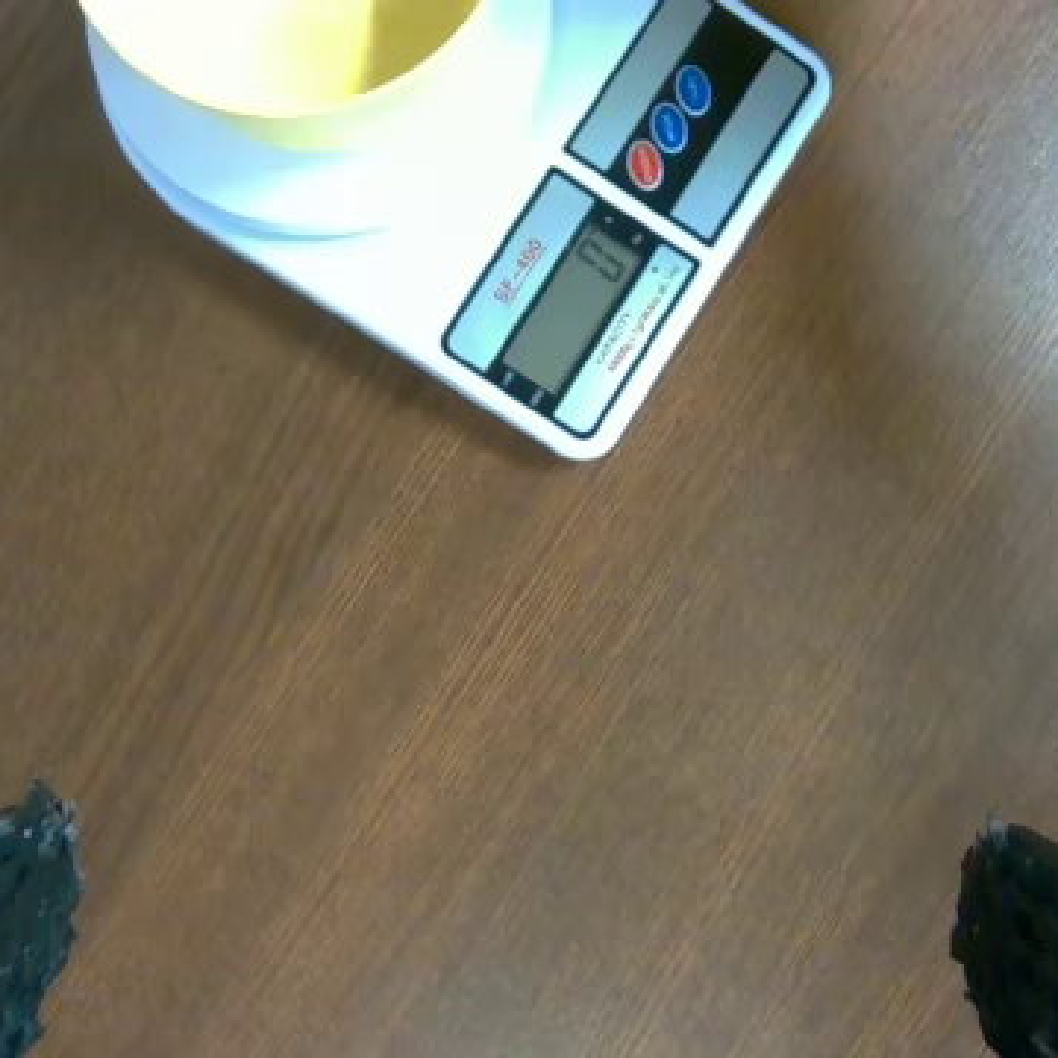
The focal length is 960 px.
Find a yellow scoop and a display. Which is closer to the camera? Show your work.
Yellow scoop: at (327, 72), depth ≈ 25.3 cm
Display: at (595, 277), depth ≈ 29.6 cm
Compare the depths: 25.3 < 29.6
Answer: yellow scoop
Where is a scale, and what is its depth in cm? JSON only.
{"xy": [521, 236], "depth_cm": 29.4}
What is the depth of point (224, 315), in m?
0.318
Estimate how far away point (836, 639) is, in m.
0.303
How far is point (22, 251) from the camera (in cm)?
32.2
